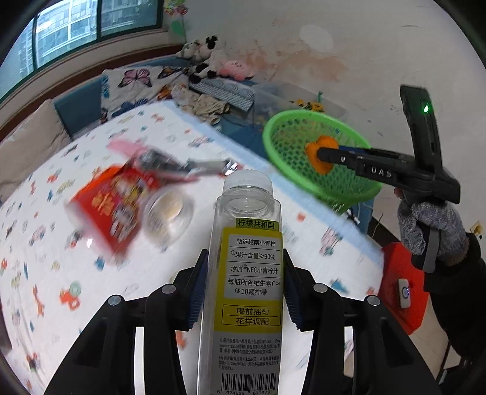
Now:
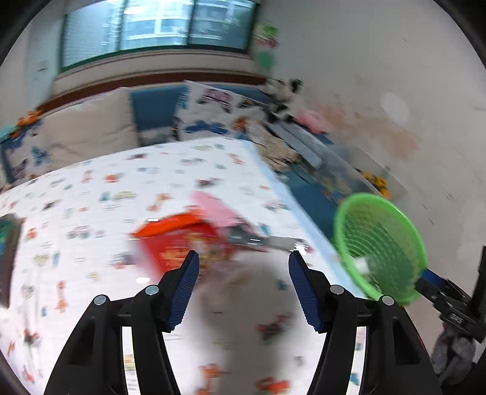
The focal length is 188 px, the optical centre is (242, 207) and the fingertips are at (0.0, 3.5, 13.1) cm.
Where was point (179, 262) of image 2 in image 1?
[108, 205]
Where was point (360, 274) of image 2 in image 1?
[299, 175]
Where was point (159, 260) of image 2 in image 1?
[92, 213]
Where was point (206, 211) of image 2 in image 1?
[125, 155]
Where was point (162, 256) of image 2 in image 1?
[93, 206]
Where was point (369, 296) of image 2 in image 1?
[316, 194]
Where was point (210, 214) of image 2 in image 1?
[128, 155]
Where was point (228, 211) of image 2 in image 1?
[143, 148]
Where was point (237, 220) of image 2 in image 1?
[148, 150]
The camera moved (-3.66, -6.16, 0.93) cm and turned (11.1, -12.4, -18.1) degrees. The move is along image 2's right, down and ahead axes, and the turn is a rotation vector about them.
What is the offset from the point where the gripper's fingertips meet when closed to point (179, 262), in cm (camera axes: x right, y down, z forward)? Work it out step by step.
In image 1: (108, 205)
Lens distortion: too large to triangulate
Depth: about 16.8 cm
Right of the camera: about -6.1 cm
Down from the camera: about 5.4 cm
Offset = (right, down, depth) - fingertips = (-6.1, 5.4, 16.8) - (0.0, 3.5, 13.1) = (-6.1, 1.9, 3.7) cm
Between the fingers? no
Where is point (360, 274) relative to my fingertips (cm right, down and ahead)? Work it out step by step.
In image 1: (299, 175)
Lens distortion: too large to triangulate
Depth: about 23.6 cm
Right of the camera: about 18.5 cm
Down from the camera: about 10.6 cm
Offset = (right, down, depth) - fingertips = (18.5, 10.6, 23.6) - (0.0, 3.5, 13.1) = (18.5, 7.1, 10.5) cm
Between the fingers? no
